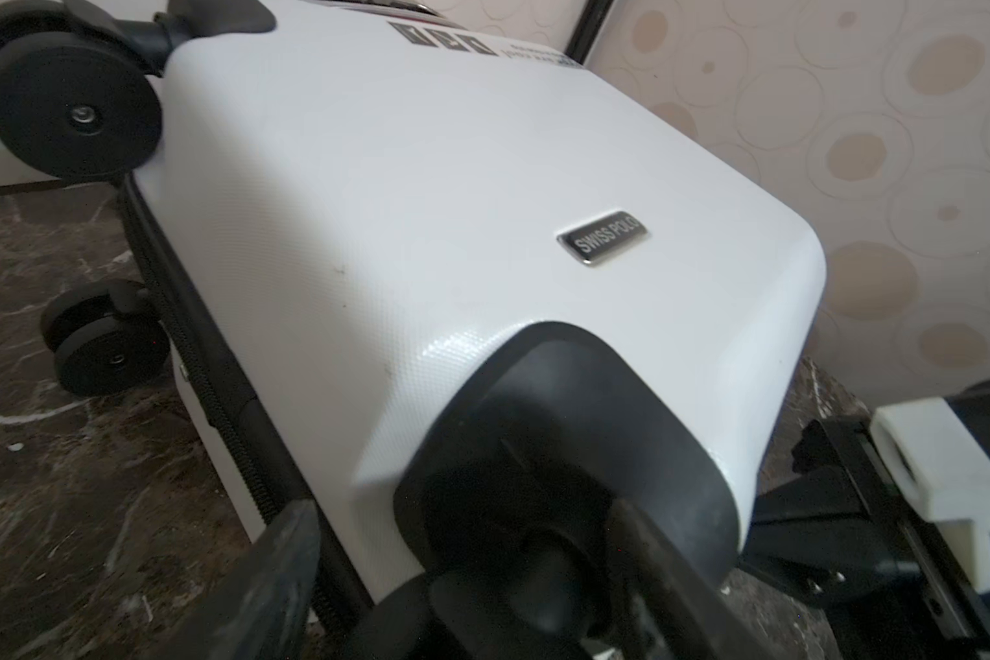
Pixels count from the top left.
fingertip plane to the black caster located at (101, 329)	13.9 cm
the black caster located at (101, 329) left/right of gripper	Left
